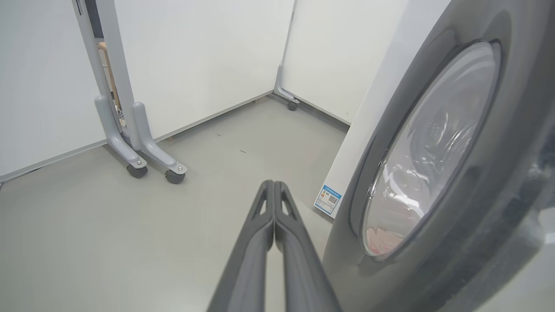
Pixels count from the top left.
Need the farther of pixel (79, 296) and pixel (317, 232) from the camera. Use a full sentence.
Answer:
Comparing pixel (317, 232) and pixel (79, 296), the more distant object is pixel (317, 232).
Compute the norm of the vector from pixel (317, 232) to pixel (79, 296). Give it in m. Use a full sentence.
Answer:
The distance separating pixel (317, 232) and pixel (79, 296) is roughly 0.539 metres.
